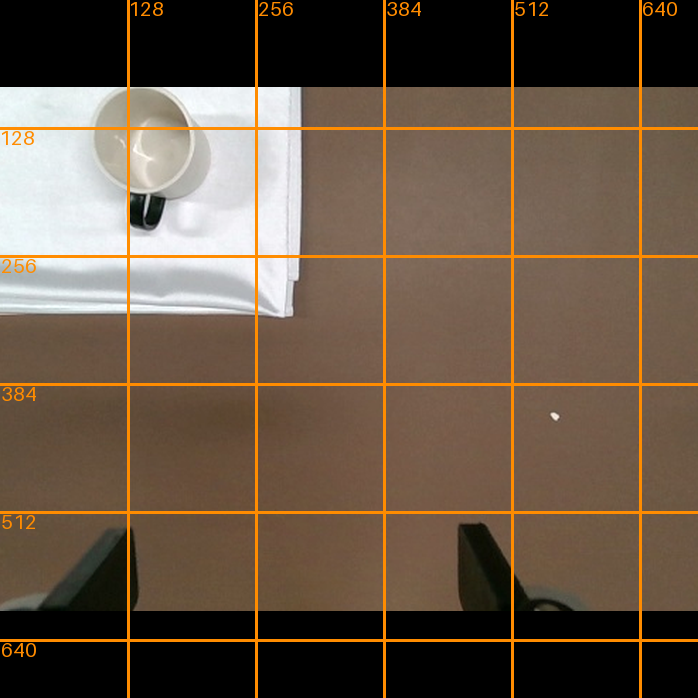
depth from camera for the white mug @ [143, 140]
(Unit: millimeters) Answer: 551 mm.
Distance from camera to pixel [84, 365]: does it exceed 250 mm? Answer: yes
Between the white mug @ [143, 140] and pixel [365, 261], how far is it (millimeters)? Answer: About 262 mm, straight-line.
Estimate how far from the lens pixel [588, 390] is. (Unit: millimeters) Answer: That's 594 mm.
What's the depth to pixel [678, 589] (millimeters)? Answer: Approximately 627 mm.
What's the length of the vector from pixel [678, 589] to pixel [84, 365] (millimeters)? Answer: Approximately 705 mm.
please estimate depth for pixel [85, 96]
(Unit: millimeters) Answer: That's 545 mm.
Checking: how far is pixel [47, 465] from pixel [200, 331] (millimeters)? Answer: I'd say 232 mm.
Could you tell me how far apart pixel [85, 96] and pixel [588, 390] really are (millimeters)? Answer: About 611 mm apart.
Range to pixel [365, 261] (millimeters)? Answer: Close to 572 mm.
